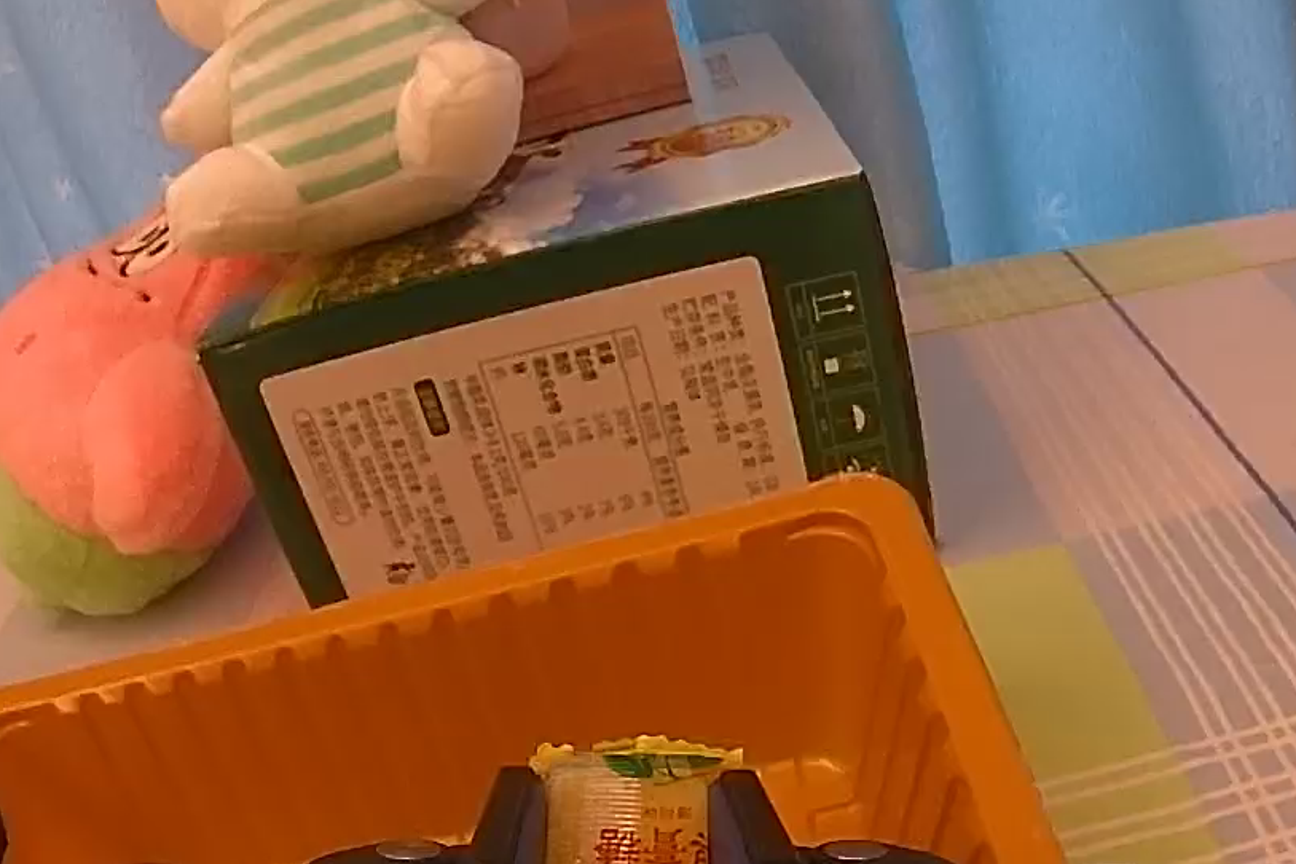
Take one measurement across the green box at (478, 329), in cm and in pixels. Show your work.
Real span ≈ 20.0 cm
Endpoints: (207, 371), (890, 267)
Apparent span = √((890 − 207)² + (371 − 267)²) = 691 px
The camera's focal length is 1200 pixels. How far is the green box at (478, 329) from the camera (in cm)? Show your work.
Depth = focal length × real span ÷ apparent span = 1200 × 20.0 ÷ 691 = 34.7 cm
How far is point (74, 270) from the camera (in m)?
0.459
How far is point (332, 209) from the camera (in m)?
0.341
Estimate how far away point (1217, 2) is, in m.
0.526
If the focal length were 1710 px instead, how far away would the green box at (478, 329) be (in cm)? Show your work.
Depth = focal length × real span ÷ apparent span = 1710 × 20.0 ÷ 691 = 49.5 cm
